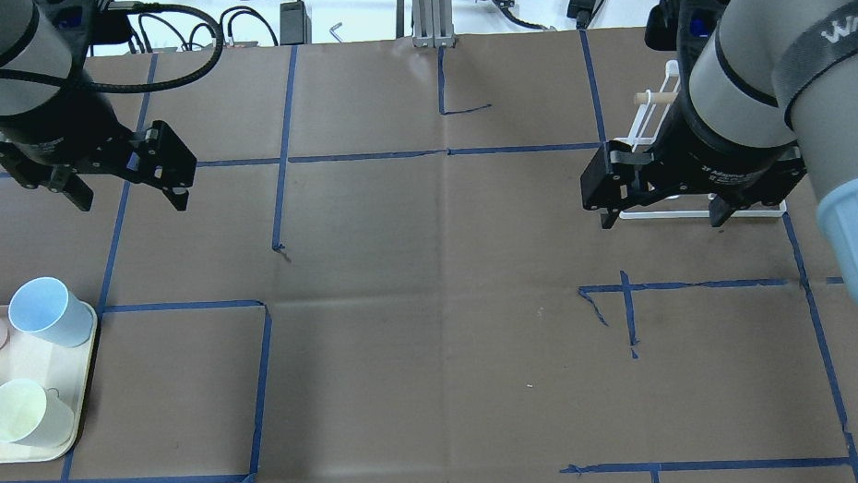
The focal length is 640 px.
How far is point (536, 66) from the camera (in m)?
1.044
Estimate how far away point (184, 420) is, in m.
0.831
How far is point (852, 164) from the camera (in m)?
0.251
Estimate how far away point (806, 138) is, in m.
0.275
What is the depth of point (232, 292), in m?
0.905
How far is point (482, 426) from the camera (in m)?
0.805
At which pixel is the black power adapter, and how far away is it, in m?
(295, 25), 1.203 m
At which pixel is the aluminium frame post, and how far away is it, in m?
(434, 27), 1.032 m
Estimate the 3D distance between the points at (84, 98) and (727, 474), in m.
0.759
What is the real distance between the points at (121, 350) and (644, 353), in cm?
69.8
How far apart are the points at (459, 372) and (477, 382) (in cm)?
2.6
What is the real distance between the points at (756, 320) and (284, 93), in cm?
78.2
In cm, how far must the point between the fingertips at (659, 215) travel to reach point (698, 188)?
12.3
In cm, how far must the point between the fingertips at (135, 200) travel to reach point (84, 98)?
15.2
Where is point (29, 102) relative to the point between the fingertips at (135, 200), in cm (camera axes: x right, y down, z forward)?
1.1, -3.6, -17.7
